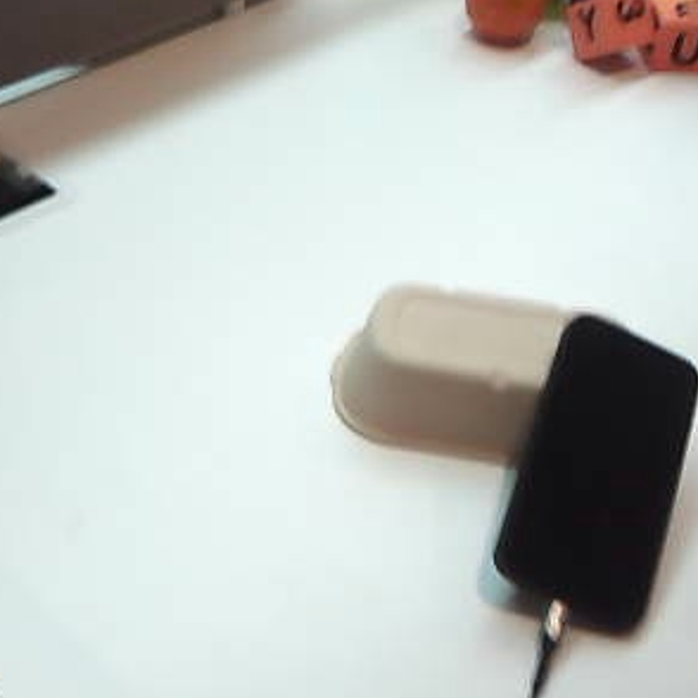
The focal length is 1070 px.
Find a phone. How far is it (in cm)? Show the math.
Position in the image: (601, 459)
Opposite edges: (523, 452), (674, 493)
Span in pixels = √((674 - 523)² + (493 - 452)²) = 156 px
Actual span ≈ 8.3 cm
Distance = focal length × actual span / span in pixels = 1070 × 8.3 / 156 = 56.9 cm
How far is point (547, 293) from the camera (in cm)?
74.2
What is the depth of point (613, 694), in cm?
51.0
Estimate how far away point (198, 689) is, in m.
0.51
